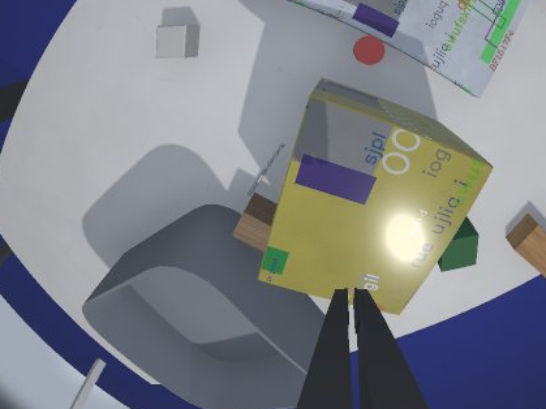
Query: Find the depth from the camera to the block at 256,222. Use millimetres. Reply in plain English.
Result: Around 233 mm.
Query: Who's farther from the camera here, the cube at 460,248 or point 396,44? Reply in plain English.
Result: The cube at 460,248, I'd say.
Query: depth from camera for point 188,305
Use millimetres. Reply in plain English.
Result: Roughly 359 mm.
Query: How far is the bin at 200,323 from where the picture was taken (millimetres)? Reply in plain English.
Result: About 375 mm.
